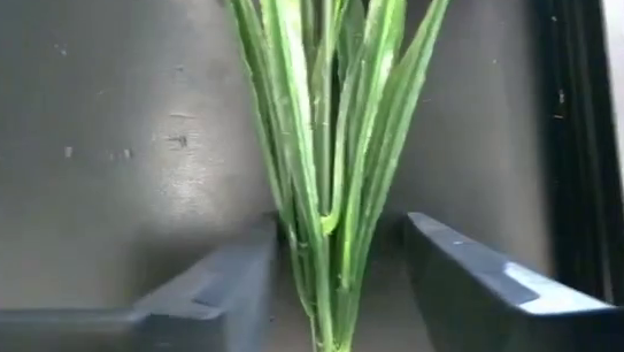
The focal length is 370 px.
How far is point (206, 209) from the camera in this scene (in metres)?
0.12

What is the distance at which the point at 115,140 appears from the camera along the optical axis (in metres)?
0.12

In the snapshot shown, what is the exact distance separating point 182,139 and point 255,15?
4.4 cm

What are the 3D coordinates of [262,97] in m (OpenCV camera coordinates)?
(-0.014, -0.023, 0.109)

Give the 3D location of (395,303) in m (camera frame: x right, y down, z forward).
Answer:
(0.026, 0.039, 0.117)

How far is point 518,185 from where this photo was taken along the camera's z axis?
118 mm

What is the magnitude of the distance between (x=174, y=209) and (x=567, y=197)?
12.1 centimetres

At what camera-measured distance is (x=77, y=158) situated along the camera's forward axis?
11.7 cm

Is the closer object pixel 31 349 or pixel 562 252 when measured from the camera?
pixel 31 349

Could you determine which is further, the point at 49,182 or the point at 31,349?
the point at 49,182

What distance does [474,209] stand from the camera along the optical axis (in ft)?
0.39

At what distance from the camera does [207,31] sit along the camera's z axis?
11.9 centimetres

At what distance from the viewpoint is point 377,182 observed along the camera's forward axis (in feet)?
0.35

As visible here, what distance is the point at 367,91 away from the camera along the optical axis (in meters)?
0.10

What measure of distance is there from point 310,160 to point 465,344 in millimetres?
55

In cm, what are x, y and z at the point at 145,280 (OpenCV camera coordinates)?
(-5.2, 3.2, 11.6)

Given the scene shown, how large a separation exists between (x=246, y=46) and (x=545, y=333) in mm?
98

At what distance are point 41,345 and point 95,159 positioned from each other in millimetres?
96

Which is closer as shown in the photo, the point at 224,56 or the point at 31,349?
the point at 31,349

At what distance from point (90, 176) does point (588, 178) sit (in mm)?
152

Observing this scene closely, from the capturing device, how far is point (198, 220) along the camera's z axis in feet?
0.39
